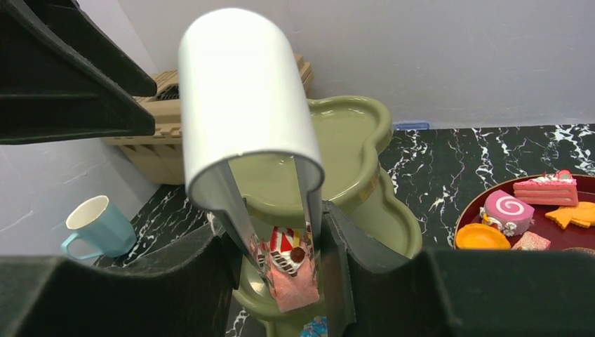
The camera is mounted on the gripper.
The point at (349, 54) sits 64 cm from the camera.
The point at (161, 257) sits 8 cm from the camera.
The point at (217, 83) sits 8 cm from the camera.
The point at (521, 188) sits 45 cm from the camera.
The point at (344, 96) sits 33 cm from the camera.
